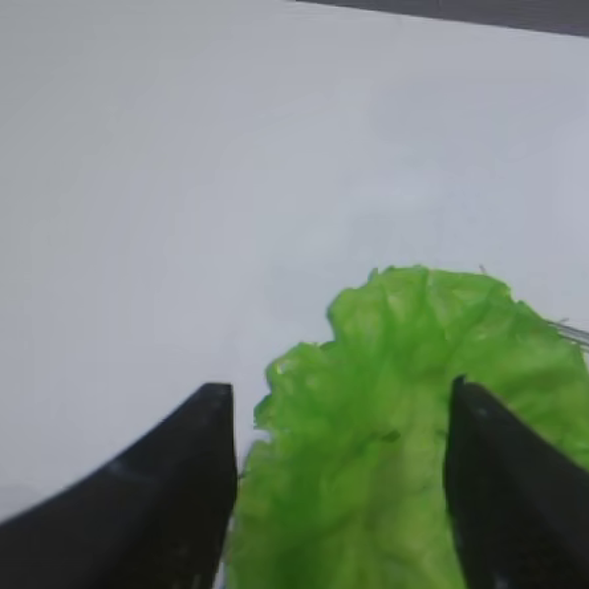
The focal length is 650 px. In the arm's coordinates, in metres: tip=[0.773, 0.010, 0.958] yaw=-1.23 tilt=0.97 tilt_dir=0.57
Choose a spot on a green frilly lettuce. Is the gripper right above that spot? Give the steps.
Green frilly lettuce: pixel (342, 544)
Going straight down, the gripper lands at: (400, 498)
Error right in the image ≈ -0.013 m
Error up in the image ≈ -0.011 m
Image right, in the arm's axes = (cos(yaw), sin(yaw)) = (cos(-1.23), sin(-1.23)) = (0.334, -0.942)
Image up, in the arm's axes = (-sin(yaw), cos(yaw)) = (0.942, 0.334)
Move = error right · image right + error up · image up = -0.013 · (0.334, -0.942) + (-0.011) · (0.942, 0.334) = (-0.015, 0.009) m
New position = tip + move = (0.773, 0.010) + (-0.015, 0.009) = (0.758, 0.019) m
Length of the move = √((-0.015)² + 0.009²) = 0.017 m
Lined up (within 0.02 m)? 0.017 < 0.02, so yes
